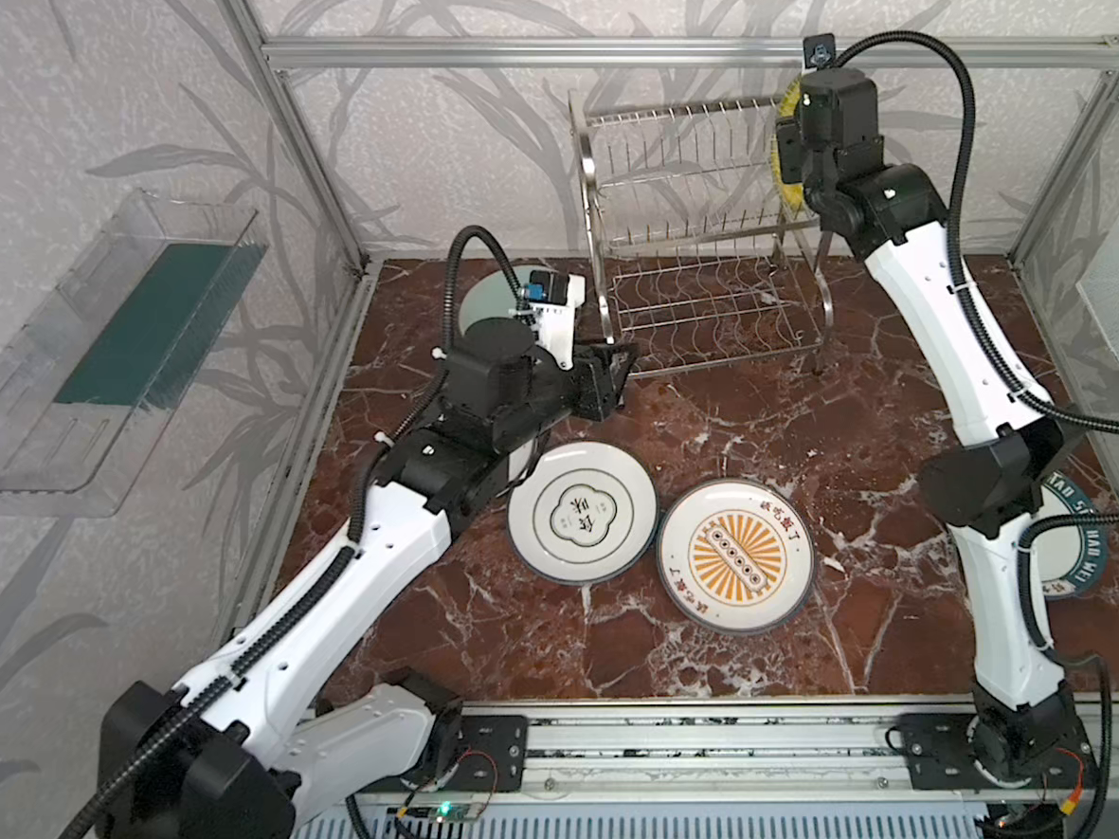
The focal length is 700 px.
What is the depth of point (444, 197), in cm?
119.2
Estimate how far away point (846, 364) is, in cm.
109.8
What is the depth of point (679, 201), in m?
1.200
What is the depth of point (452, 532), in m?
0.542
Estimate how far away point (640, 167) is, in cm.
115.5
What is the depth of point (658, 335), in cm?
106.3
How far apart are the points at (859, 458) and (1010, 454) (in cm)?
47.2
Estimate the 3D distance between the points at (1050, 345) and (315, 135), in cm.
123.7
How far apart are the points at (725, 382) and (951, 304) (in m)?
0.540
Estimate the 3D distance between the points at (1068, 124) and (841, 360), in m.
0.508
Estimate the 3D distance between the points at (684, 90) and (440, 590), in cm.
76.6
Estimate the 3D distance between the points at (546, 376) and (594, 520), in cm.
34.8
